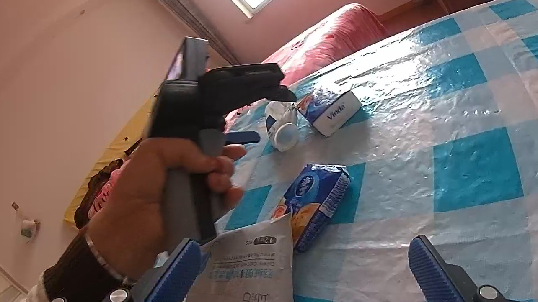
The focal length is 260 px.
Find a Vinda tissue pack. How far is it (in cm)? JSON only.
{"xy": [332, 113], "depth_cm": 25.4}
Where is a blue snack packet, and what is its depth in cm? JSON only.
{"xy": [318, 201], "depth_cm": 18.9}
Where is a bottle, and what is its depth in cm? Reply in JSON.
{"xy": [282, 128], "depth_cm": 28.7}
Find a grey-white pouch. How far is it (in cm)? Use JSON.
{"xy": [251, 289], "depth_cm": 16.6}
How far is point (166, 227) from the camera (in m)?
0.160
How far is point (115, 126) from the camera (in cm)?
205.3
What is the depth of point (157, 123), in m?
0.180
